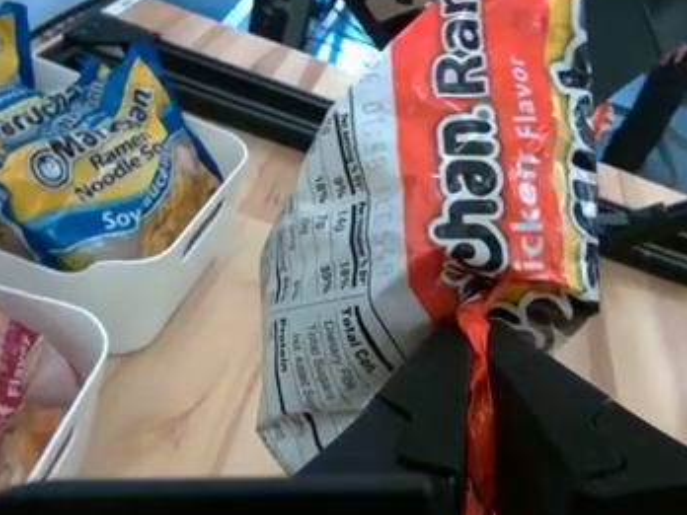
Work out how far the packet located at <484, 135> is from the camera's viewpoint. 10.6 cm from the camera.
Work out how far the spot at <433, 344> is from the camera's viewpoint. 9.4 cm from the camera.
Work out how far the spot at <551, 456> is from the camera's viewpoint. 6.4 cm from the camera.
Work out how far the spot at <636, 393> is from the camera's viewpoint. 47.3 cm from the camera.
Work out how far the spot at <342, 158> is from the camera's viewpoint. 12.0 cm from the camera.
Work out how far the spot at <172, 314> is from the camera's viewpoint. 41.8 cm from the camera.
